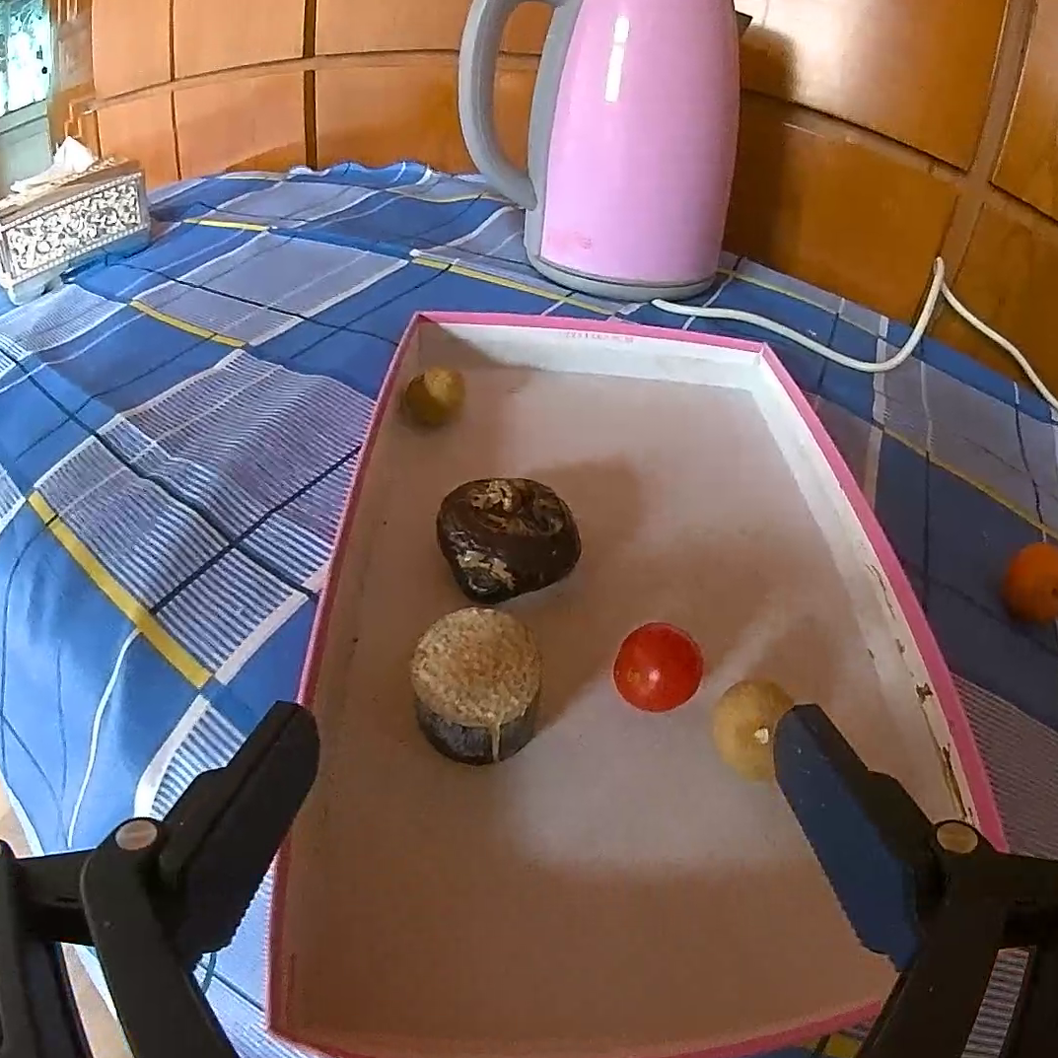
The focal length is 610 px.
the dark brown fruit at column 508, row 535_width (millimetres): 45
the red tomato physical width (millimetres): 25
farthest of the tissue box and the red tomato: tissue box
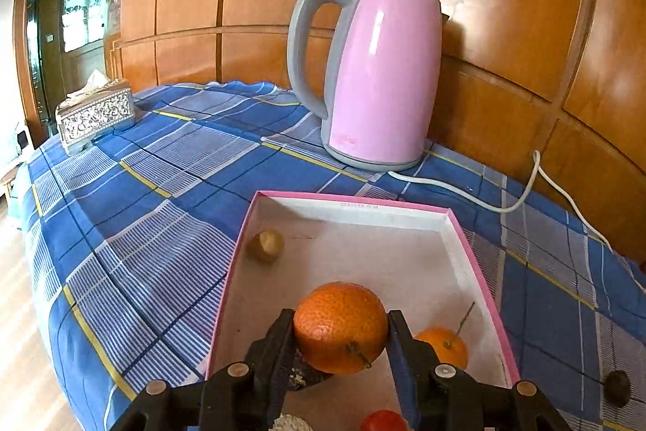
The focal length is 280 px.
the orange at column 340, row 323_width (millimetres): 36
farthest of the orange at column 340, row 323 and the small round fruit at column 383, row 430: small round fruit
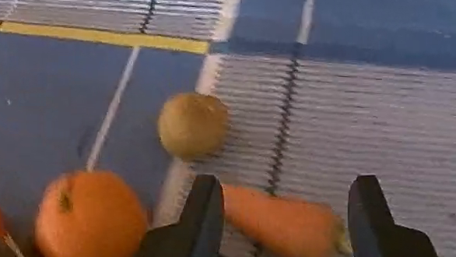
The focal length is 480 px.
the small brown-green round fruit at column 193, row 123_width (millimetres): 27
